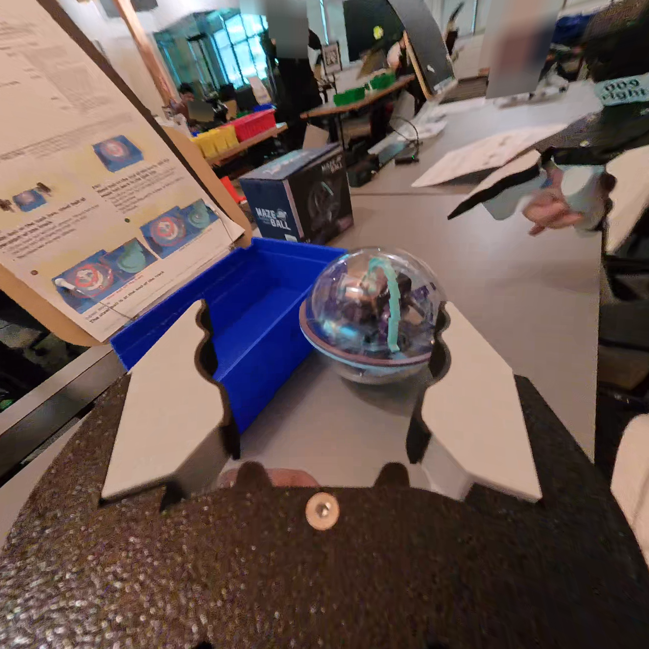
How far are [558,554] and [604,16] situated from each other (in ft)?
1.197

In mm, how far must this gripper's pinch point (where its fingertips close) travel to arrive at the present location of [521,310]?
348

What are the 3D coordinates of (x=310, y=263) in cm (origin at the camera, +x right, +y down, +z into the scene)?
(-2.3, -10.1, 44.9)

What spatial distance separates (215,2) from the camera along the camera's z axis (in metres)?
4.714

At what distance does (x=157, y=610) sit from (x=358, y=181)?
38.22 inches

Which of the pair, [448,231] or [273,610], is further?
[448,231]

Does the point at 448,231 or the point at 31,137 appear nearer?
the point at 31,137

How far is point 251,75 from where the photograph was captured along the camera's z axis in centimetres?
489.6

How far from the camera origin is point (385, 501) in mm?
52

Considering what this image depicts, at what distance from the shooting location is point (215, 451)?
0.067m

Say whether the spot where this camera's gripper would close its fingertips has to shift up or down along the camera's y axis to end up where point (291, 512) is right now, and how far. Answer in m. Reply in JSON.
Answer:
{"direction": "down", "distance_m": 0.049}

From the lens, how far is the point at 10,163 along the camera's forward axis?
34.2cm

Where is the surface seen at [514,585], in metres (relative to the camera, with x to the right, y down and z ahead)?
(0.029, 0.040, 0.042)

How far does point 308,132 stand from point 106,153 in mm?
3387

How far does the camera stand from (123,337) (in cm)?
37.5

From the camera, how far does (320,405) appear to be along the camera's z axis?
13.33 inches

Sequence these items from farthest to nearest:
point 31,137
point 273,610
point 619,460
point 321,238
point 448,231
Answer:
point 321,238 → point 448,231 → point 31,137 → point 619,460 → point 273,610

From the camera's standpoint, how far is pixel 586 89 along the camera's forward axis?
1123mm

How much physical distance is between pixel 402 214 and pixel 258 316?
43.7 cm

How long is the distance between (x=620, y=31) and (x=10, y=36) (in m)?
0.678

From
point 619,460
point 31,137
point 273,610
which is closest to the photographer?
point 273,610

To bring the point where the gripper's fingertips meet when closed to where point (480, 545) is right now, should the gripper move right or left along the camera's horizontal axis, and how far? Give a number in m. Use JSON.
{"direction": "right", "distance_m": 0.026}

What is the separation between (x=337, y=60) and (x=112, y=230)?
4.637m

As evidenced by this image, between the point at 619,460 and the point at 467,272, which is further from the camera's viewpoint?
the point at 467,272

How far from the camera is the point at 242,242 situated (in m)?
0.513

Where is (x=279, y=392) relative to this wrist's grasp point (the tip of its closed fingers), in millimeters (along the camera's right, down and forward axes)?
(-61, 106, 214)

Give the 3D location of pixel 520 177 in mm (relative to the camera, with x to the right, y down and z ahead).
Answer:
(213, -160, 296)
